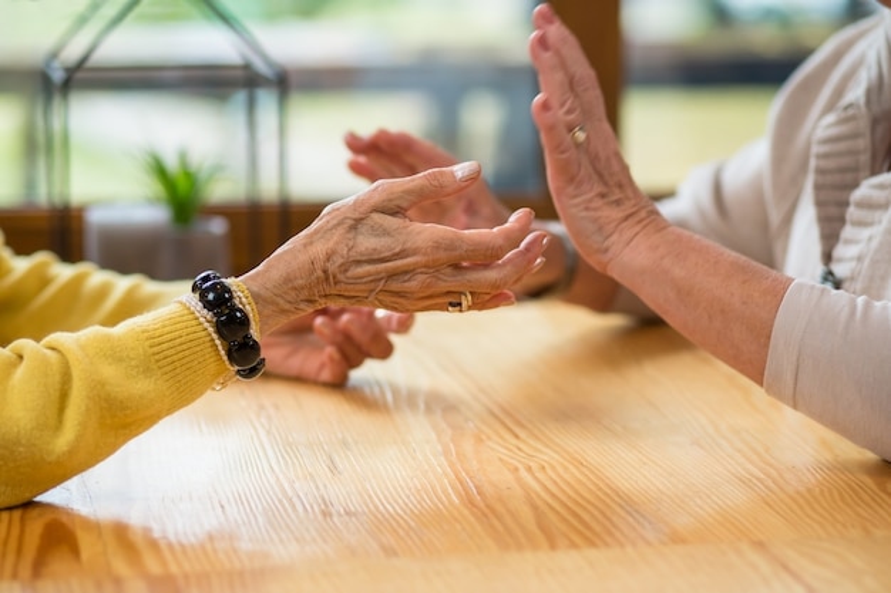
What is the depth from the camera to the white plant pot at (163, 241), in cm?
192.5
